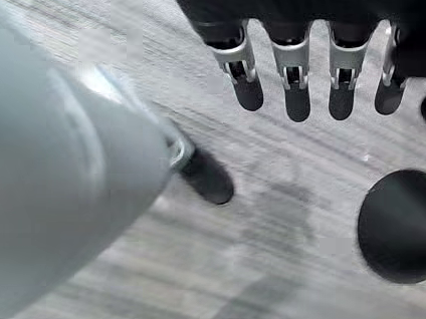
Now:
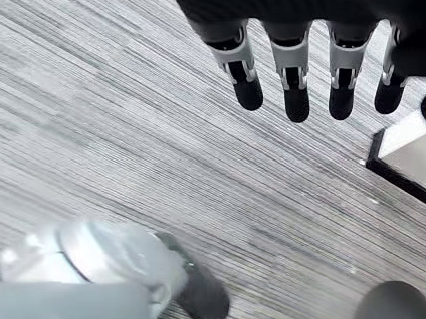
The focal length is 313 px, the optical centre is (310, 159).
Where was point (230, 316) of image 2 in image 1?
[236, 195]
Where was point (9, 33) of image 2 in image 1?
out of view
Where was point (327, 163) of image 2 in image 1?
hidden
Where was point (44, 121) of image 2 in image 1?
[28, 2]
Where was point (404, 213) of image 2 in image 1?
out of view
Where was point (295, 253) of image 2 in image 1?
[302, 139]
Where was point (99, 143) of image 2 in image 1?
[83, 22]
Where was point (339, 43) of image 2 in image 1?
on the gripper
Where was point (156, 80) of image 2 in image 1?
out of view
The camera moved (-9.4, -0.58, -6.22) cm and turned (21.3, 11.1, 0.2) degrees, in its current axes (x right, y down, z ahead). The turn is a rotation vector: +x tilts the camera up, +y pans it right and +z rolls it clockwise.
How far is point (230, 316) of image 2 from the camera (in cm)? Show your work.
Match in image 1: (236, 195)
Lens distortion: small
With the camera's turn undone = (236, 195) rotated by (-21.3, -11.1, -0.2) degrees = (153, 333)
Parallax in x = 153 - 230 = -77 px
Pixels from centre = 153 - 310 = -157 px
Depth = (focal length * move right - pixels from centre * move ahead) / parallax = (313 * (-9.4) - (-157) * (-6.22)) / (-77) = (-2942.2 - 976.54) / (-77) = -3918.74 / (-77) = 50.9 cm
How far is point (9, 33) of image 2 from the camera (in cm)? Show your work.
Match in image 1: out of view, so can't triangulate
Depth: about 50.0 cm
